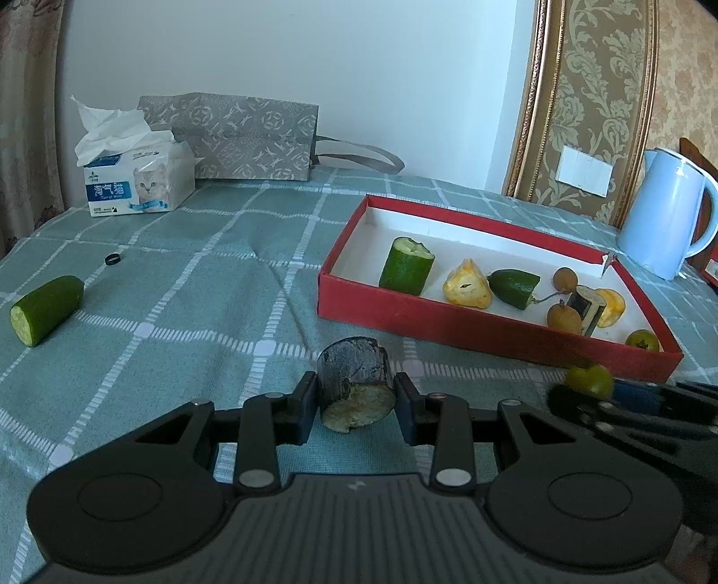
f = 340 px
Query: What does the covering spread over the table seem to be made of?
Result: It seems to be made of woven fabric.
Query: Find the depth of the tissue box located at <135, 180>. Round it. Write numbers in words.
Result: thirty-two centimetres
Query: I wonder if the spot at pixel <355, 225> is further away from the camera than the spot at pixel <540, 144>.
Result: no
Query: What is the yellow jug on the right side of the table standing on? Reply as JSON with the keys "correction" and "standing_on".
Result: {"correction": "The jug is light blue, not yellow.", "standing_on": "a tablecloth"}
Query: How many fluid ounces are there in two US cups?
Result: Two US cups hold 16 US fluid ounces.
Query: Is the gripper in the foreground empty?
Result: No, it is holding a dark-skinned chunk with a pale cut end.
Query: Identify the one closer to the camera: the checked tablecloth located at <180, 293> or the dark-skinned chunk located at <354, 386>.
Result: the dark-skinned chunk
